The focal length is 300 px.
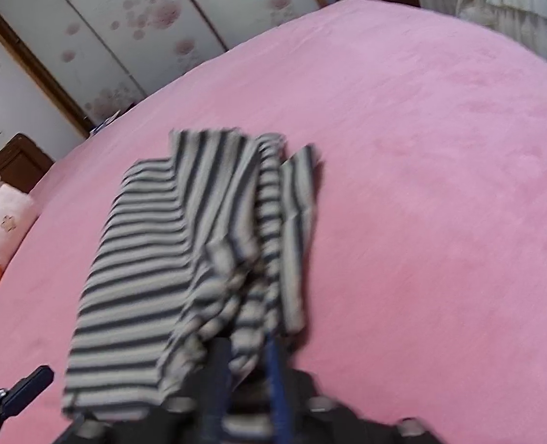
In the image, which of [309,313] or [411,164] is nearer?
[309,313]

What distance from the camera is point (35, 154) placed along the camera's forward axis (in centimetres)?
141.2

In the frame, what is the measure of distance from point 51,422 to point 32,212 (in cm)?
103.4

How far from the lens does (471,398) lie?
0.095 metres

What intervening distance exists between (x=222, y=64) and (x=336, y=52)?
1.907ft

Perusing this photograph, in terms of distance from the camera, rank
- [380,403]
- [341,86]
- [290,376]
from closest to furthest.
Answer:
[290,376] < [380,403] < [341,86]

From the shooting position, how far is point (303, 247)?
0.197 metres

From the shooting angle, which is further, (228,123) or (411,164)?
(228,123)

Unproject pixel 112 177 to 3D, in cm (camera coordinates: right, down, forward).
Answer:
(-34.7, -10.9, 58.3)

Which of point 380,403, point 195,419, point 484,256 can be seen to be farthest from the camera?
point 484,256

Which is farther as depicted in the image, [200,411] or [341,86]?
[341,86]

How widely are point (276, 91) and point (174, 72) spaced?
172.6cm

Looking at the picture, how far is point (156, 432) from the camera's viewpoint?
57 mm

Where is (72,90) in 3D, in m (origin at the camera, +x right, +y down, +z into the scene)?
(-1.511, -1.110, 1.788)

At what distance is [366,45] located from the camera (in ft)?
1.428

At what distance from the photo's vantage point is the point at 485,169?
171mm

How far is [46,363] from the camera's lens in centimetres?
24.8

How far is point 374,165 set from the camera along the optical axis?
0.738ft

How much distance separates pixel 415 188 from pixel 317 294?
101 millimetres

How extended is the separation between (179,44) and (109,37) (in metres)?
0.515

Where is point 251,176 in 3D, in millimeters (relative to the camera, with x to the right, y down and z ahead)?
(-18, -39, 251)

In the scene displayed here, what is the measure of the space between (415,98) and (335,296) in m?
0.227
